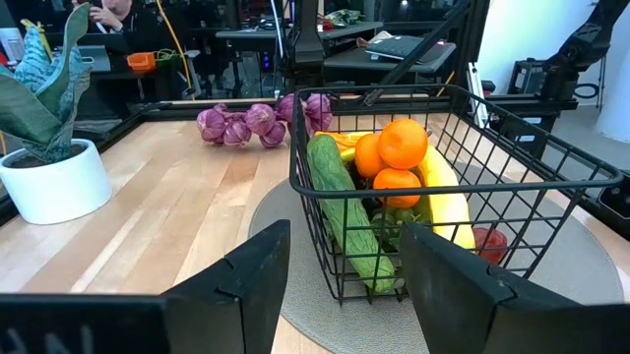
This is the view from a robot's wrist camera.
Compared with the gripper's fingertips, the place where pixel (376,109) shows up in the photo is higher.
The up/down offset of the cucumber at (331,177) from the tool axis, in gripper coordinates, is 5 centimeters down.
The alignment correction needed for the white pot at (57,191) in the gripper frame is 31 centimeters to the left and 8 centimeters down.
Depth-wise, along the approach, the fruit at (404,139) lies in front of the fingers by 19 centimeters.
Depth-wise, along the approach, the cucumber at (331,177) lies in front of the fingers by 19 centimeters.
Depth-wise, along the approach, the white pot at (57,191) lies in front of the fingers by 24 centimeters.
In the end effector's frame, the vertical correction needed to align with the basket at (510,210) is 11 centimeters down.
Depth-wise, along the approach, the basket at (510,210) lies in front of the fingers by 25 centimeters.
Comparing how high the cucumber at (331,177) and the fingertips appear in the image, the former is higher.
